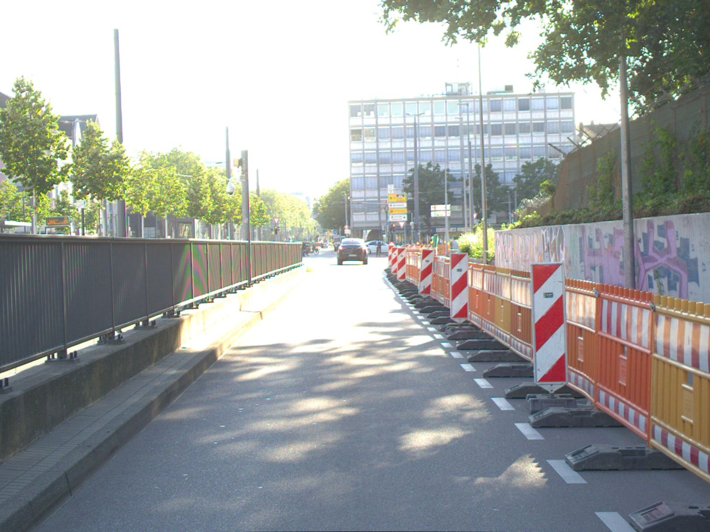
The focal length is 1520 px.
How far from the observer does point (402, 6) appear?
112ft

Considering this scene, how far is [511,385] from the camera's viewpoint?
15.6 meters

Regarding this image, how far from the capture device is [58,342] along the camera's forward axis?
1150 centimetres

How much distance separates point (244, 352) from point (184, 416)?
7208mm

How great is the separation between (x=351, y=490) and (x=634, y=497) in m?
1.68

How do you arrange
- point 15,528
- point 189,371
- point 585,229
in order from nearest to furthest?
point 15,528
point 189,371
point 585,229

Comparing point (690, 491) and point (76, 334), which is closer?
point (690, 491)

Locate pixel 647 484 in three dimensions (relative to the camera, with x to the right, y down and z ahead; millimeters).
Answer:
(1795, 1331, 9316)

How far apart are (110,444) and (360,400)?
4.40 metres

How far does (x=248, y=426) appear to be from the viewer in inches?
483

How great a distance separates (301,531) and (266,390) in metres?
7.31

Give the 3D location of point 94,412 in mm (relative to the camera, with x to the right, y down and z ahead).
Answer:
(-2039, 1134, 11900)

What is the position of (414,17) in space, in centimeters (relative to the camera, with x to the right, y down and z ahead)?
(137, -567, 3483)

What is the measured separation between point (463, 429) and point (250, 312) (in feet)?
51.1

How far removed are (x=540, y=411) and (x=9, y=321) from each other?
4.95m

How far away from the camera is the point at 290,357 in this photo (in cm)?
1950

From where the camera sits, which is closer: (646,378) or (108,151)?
(646,378)

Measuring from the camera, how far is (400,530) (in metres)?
7.92

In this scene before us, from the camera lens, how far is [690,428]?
29.6 ft

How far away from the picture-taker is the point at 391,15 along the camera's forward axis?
34.2 m

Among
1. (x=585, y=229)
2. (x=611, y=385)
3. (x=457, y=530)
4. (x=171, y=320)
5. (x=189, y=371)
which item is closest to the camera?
(x=457, y=530)

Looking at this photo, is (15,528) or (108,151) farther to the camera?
(108,151)

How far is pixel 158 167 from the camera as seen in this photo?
63603mm
